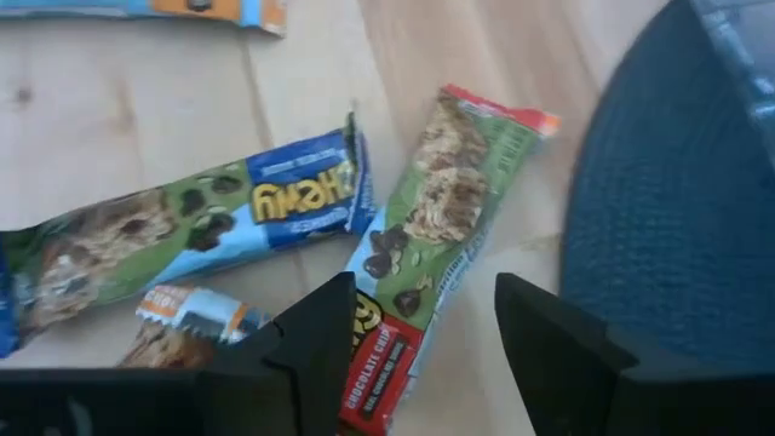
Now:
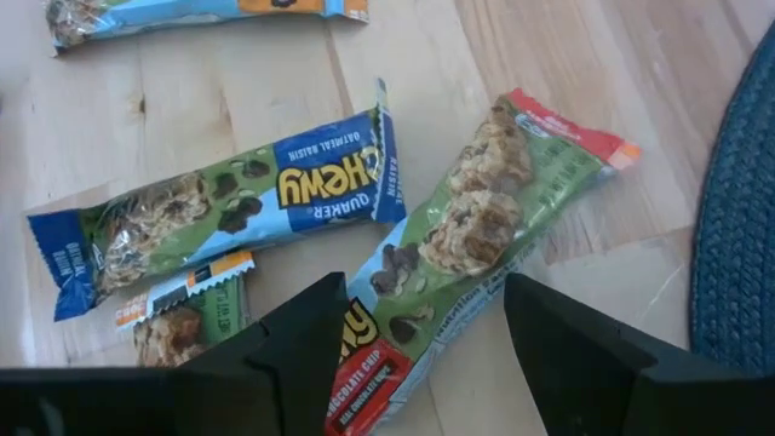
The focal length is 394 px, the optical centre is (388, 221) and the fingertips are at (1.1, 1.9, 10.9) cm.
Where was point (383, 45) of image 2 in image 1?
[296, 57]
